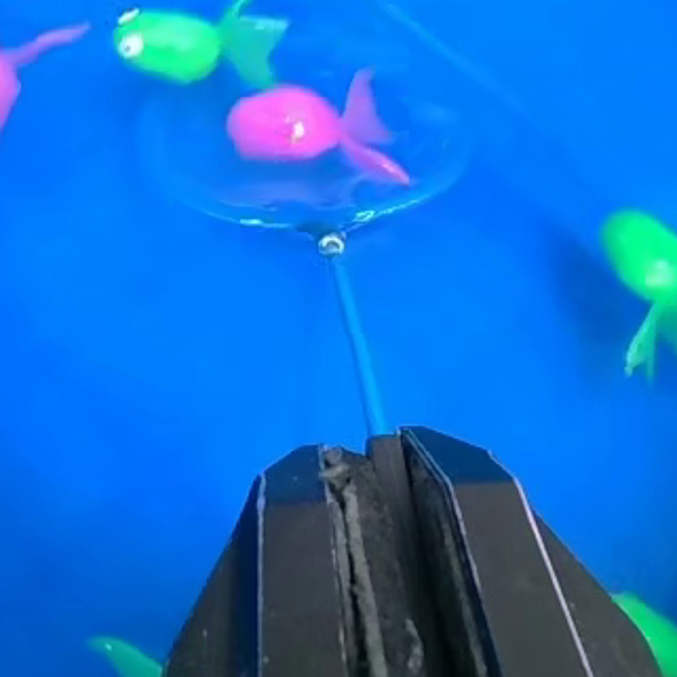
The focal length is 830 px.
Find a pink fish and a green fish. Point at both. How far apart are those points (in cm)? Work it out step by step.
Pink fish: pixel (298, 125), depth ≈ 18.2 cm
Green fish: pixel (178, 39), depth ≈ 18.6 cm
Offset in the image plane ≈ 3.5 cm
Depth offset = 18.6 − 18.2 = 0.4 cm
Total distance = √(offset in the image plane² + depth offset²) = √(3.5² + 0.4²) = 3.5 cm
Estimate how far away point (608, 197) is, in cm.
19.1
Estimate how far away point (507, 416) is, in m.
0.171
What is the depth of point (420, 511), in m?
0.077
